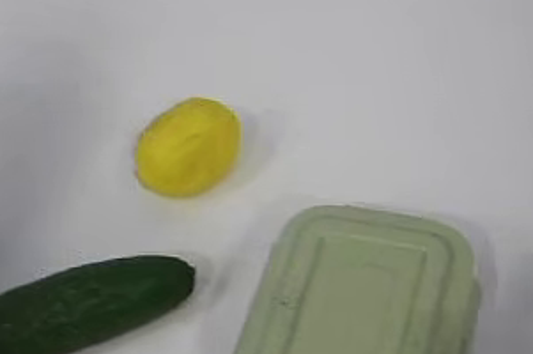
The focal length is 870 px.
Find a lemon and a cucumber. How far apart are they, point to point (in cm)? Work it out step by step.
Lemon: at (190, 147), depth ≈ 49.4 cm
Cucumber: at (13, 333), depth ≈ 43.9 cm
Offset in the image plane ≈ 12.9 cm
Depth offset = 49.4 − 43.9 = 5.5 cm
Distance = √(offset in the image plane² + depth offset²) = √(12.9² + 5.5²) = 14.0 cm
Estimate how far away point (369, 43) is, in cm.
57.5
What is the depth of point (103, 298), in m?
0.449
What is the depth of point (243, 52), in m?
0.582
